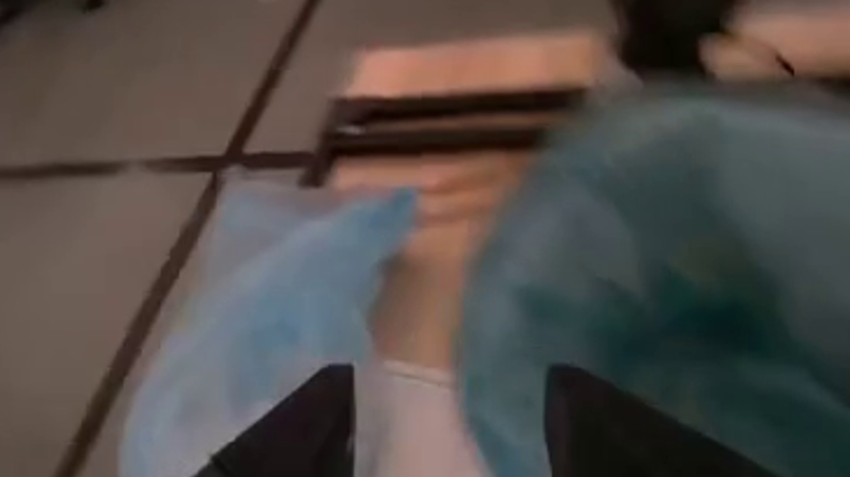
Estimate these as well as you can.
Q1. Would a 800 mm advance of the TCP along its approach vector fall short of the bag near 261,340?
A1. nope

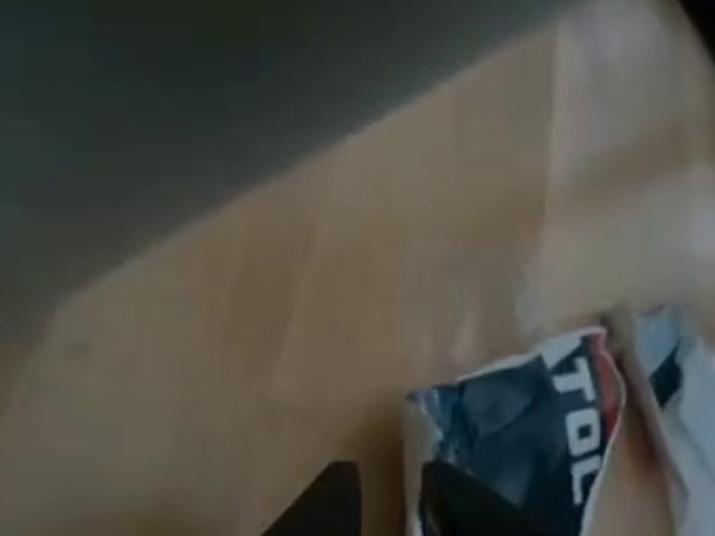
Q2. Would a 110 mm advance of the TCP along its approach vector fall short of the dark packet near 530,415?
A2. nope

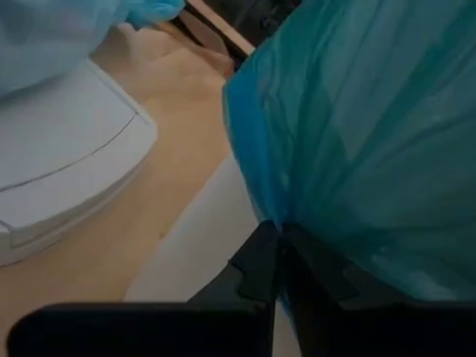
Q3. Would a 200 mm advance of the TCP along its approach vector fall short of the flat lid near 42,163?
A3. nope

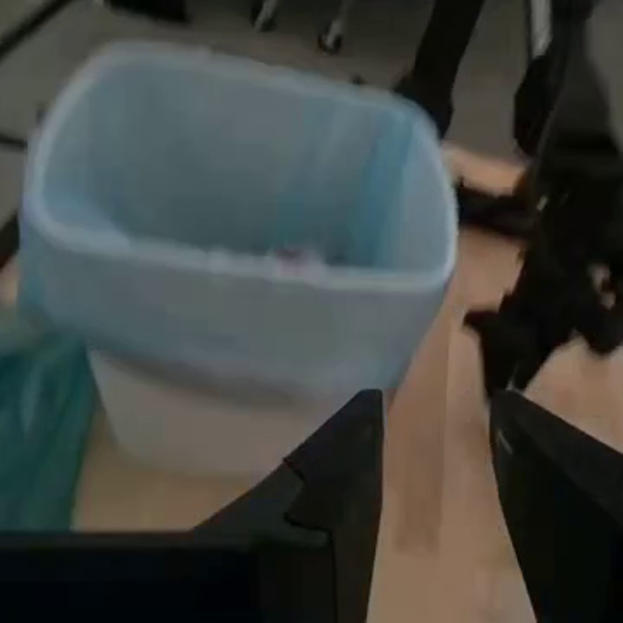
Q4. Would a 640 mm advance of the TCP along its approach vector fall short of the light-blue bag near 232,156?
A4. nope

